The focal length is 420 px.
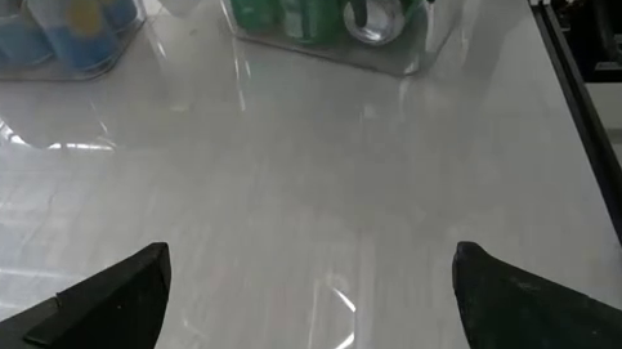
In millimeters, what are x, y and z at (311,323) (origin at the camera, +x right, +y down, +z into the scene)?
(0, 96, 264)

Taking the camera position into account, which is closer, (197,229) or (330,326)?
(330,326)

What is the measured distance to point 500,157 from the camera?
13.41 inches

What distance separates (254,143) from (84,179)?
0.515 feet

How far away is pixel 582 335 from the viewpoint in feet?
0.223

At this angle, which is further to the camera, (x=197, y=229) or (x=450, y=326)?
(x=197, y=229)

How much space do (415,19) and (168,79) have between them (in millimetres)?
275

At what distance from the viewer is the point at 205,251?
0.303m

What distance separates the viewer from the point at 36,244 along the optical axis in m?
0.317

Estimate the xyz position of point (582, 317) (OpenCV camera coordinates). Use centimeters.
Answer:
(4.4, 2.4, 7.1)

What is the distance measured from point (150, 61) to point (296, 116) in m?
0.203

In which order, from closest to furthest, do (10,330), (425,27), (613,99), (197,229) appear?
(10,330)
(197,229)
(425,27)
(613,99)

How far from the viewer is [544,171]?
1.076 ft

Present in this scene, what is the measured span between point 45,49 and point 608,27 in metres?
0.700

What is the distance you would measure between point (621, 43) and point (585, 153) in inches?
14.07

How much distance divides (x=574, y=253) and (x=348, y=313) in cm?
15.4

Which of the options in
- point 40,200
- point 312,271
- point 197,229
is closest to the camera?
point 312,271

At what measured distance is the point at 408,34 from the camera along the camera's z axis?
1.495 ft

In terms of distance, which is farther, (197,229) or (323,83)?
(323,83)

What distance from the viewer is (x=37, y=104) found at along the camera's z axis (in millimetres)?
436

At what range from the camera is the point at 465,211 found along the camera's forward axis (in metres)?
0.310

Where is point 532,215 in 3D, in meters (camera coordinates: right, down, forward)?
(0.155, 0.029, 0.305)

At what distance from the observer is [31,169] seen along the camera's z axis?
37.3 centimetres
